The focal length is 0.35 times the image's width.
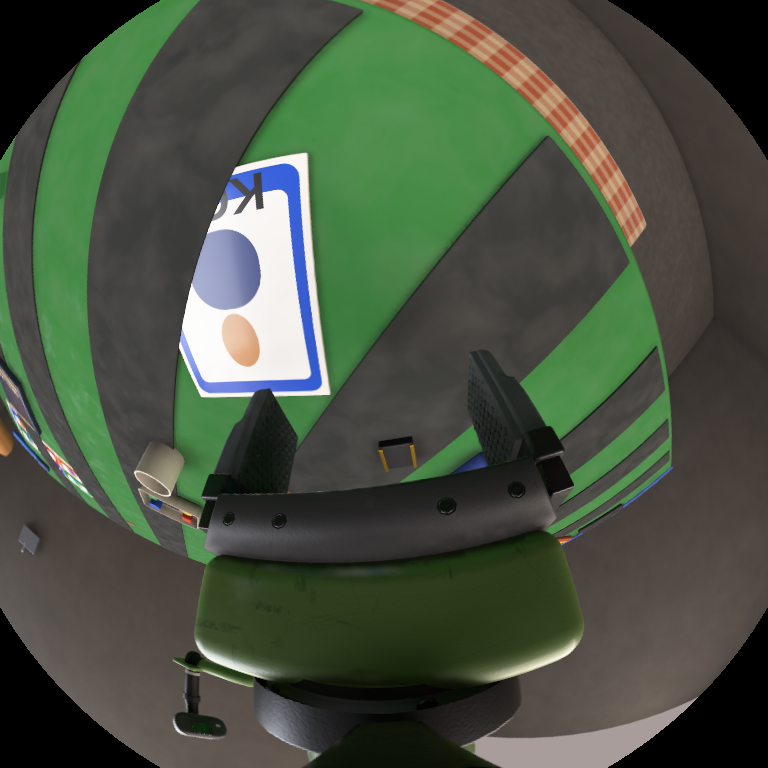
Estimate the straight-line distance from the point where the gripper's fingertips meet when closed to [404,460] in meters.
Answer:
0.15

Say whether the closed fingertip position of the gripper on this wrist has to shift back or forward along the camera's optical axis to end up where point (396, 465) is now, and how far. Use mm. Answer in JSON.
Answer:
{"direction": "forward", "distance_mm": 139}

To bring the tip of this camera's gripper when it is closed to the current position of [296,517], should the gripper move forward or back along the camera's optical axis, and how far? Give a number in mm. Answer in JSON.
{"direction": "back", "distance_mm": 70}

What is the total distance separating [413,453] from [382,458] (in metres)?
0.03

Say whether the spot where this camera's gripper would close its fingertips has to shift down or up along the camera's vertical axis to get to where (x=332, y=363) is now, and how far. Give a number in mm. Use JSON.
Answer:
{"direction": "up", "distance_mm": 24}

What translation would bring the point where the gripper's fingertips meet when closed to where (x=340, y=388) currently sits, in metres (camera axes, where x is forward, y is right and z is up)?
(0.085, -0.030, 0.004)

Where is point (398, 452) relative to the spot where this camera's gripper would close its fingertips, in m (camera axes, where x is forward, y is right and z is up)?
(0.125, 0.020, -0.059)

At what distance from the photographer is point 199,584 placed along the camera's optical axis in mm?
1034

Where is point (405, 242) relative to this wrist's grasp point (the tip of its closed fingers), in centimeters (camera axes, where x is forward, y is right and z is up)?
(1.8, 1.9, 9.5)

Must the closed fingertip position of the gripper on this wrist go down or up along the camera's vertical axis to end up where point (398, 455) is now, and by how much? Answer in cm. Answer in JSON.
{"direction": "down", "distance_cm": 6.3}

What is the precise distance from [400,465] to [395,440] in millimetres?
36

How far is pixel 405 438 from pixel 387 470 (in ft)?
0.15

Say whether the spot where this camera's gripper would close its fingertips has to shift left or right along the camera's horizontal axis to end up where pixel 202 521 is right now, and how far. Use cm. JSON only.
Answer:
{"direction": "left", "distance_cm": 5.7}

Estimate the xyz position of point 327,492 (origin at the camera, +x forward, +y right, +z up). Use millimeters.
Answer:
(66, -15, -29)

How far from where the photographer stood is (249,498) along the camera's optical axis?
0.220ft

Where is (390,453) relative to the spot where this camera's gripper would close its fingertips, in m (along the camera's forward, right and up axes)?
(0.125, 0.012, -0.060)

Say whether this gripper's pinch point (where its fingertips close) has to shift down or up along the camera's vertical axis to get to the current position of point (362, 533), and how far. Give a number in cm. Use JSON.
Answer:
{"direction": "down", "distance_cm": 2.7}

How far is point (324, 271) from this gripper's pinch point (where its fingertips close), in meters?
0.09

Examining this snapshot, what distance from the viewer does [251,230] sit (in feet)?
0.43

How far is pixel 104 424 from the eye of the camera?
0.24 metres
